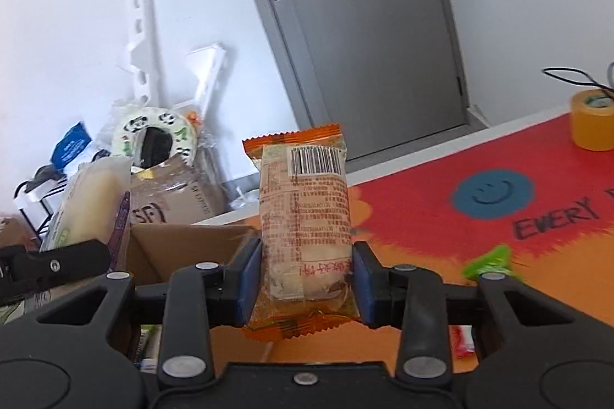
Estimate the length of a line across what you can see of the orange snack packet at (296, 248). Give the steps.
Real size ≈ 7.3 cm
Edges: (288, 133), (302, 334)
Size in the image = √((302 − 288)² + (334 − 133)²) = 201 px
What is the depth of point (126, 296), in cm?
8.0
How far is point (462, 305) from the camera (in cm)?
8.7
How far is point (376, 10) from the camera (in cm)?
182.3
